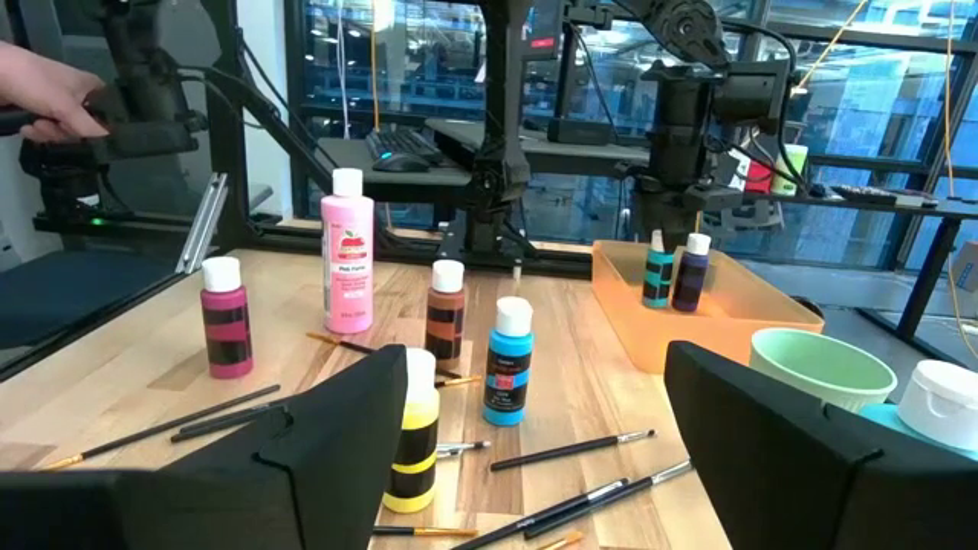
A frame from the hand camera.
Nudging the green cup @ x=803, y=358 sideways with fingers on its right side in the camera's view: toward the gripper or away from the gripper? Toward the gripper
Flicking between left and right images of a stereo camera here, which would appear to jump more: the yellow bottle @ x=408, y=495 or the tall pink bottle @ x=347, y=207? The yellow bottle
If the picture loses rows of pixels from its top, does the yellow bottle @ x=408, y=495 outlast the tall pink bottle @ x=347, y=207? Yes
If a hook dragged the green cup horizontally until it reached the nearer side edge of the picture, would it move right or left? Right
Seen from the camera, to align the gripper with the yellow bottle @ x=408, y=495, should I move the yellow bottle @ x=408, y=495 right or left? Right
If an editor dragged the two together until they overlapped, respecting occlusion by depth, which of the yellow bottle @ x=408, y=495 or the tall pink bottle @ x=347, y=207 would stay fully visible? The yellow bottle
